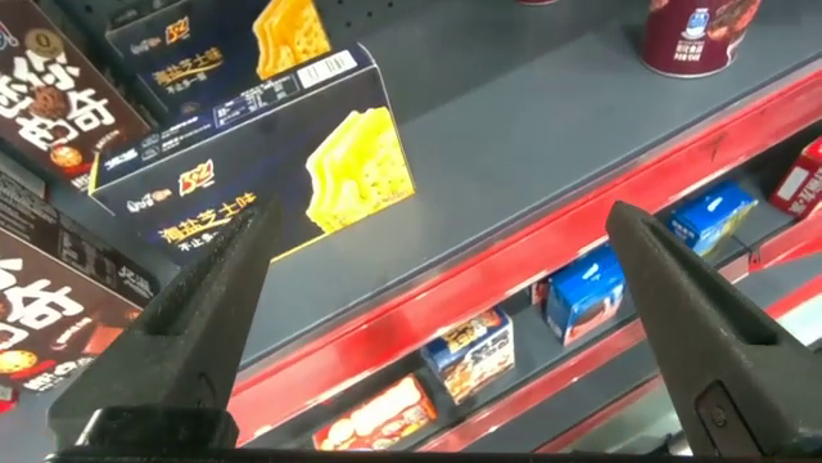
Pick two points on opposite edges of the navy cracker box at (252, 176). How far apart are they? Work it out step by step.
Actual span ≈ 15.7 cm
Opposite edges: (135, 228), (390, 116)
Apparent span = √((390 - 135)² + (228 - 116)²) = 279 px
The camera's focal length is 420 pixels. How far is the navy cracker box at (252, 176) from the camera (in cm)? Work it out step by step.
Depth = focal length · actual span / apparent span = 420 · 15.7 / 279 = 23.6 cm
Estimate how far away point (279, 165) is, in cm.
24.1
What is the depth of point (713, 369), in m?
0.080
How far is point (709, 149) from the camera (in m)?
0.300
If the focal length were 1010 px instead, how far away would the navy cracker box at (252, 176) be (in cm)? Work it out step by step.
Depth = focal length · actual span / apparent span = 1010 · 15.7 / 279 = 56.8 cm
